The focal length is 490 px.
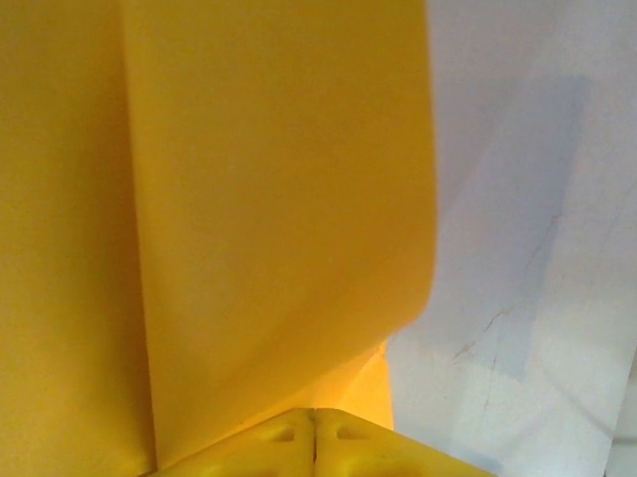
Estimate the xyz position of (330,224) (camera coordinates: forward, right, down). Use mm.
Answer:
(89, 2, -3)

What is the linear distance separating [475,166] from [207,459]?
9.8 centimetres

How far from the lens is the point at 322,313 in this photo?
9.2 centimetres

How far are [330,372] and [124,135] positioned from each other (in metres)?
0.062

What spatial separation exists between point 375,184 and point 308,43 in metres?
0.031

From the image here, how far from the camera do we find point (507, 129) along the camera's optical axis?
141 millimetres

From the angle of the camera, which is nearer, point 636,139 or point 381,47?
point 381,47

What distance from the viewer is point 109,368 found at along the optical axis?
60mm

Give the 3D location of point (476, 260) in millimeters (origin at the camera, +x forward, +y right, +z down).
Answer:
(143, 46, 6)

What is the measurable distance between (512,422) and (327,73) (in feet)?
0.607

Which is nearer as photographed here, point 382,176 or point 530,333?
point 382,176

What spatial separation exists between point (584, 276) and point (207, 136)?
0.812 feet

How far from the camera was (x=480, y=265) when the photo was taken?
146mm

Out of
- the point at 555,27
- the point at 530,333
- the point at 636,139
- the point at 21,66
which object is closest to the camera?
the point at 21,66

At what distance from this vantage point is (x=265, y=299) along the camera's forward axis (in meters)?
0.080

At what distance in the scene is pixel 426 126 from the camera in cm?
10.6

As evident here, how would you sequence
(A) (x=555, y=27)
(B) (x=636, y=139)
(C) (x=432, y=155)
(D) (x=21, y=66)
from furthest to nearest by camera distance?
(B) (x=636, y=139) → (A) (x=555, y=27) → (C) (x=432, y=155) → (D) (x=21, y=66)

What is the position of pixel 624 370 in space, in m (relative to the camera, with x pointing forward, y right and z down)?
(0.467, 0.295, 0.127)

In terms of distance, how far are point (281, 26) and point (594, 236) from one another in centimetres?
23.9

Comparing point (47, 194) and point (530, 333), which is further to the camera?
point (530, 333)

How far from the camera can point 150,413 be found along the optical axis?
6.7cm

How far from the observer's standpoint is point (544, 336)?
22.0 cm

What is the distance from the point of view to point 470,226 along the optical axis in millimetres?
135
